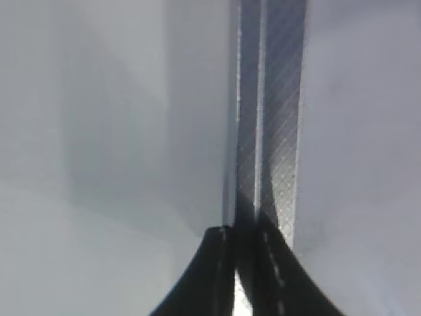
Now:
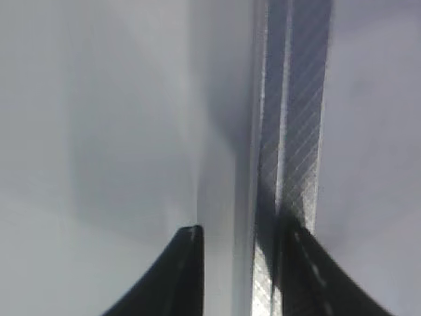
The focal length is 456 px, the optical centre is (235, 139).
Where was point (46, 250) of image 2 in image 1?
[35, 243]
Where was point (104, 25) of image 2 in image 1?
[90, 13]
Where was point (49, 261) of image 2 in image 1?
[38, 255]
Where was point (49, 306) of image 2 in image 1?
[39, 300]
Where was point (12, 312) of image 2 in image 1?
[1, 306]
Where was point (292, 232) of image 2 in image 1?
on the gripper
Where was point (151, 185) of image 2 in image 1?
[140, 177]
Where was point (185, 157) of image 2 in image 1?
[175, 148]
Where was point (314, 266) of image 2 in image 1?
on the gripper
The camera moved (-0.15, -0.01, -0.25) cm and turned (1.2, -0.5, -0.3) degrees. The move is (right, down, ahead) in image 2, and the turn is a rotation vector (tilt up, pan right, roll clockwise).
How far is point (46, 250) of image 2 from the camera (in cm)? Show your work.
Match in image 1: (35, 243)
Lens distortion: small
With the camera's turn undone = (35, 243) rotated by (-1.2, 0.5, 0.3) degrees = (38, 252)
Shift in x = 38 − 46 = -8 px, too small to triangulate
Estimated depth ≈ 13.2 cm
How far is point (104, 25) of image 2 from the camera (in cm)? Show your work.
Match in image 1: (90, 13)
Lens distortion: small
With the camera's turn undone = (90, 13) rotated by (-1.2, 0.5, 0.3) degrees = (96, 23)
Shift in x = 96 − 104 = -8 px, too small to triangulate
Estimated depth ≈ 11.7 cm
